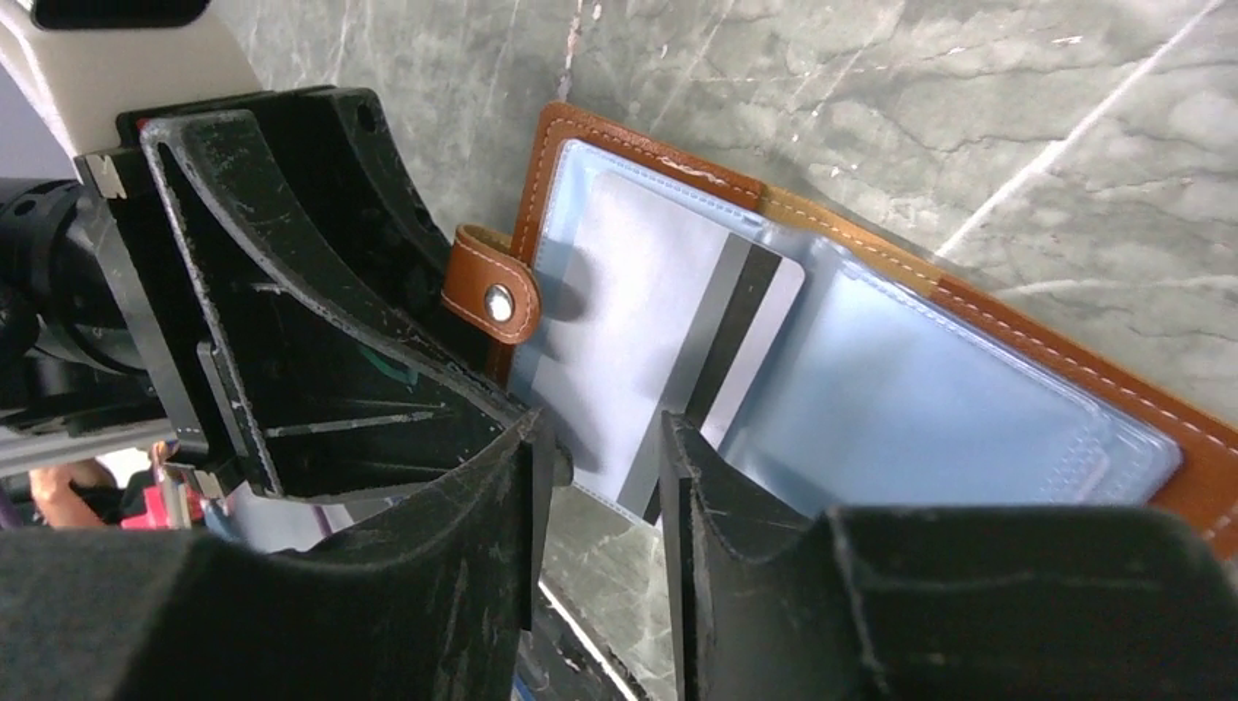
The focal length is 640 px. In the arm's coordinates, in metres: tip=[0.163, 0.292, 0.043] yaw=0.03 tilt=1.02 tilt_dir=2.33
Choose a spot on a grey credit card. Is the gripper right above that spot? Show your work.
Grey credit card: pixel (758, 278)
Where the gripper would land: (707, 399)
Gap right in the image ≈ 0.026 m
Gap up in the image ≈ 0.034 m
Image right, in the arm's axes = (cos(yaw), sin(yaw)) = (cos(0.03), sin(0.03)) = (1.000, 0.030)
Image up, in the arm's axes = (-sin(yaw), cos(yaw)) = (-0.030, 1.000)
Move = gap right × image right + gap up × image up = 0.026 × (1.000, 0.030) + 0.034 × (-0.030, 1.000) = (0.025, 0.035) m
Target = tip + move = (0.163, 0.292) + (0.025, 0.035) = (0.188, 0.327) m
Length of the move = √(0.025² + 0.035²) = 0.043 m
Lined up (within 0.02 m)? 0.043 ≥ 0.02, so no
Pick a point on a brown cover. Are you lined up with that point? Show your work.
Brown cover: pixel (1197, 495)
Where the gripper would land: (707, 399)
Gap right in the image ≈ 0.101 m
Gap up in the image ≈ 0.004 m
Image right, in the arm's axes = (cos(yaw), sin(yaw)) = (cos(0.03), sin(0.03)) = (1.000, 0.030)
Image up, in the arm's axes = (-sin(yaw), cos(yaw)) = (-0.030, 1.000)
Move = gap right × image right + gap up × image up = 0.101 × (1.000, 0.030) + 0.004 × (-0.030, 1.000) = (0.101, 0.007) m
Target = tip + move = (0.163, 0.292) + (0.101, 0.007) = (0.264, 0.299) m
Length of the move = √(0.101² + 0.007²) = 0.101 m
Lined up (within 0.02 m)? 0.101 ≥ 0.02, so no
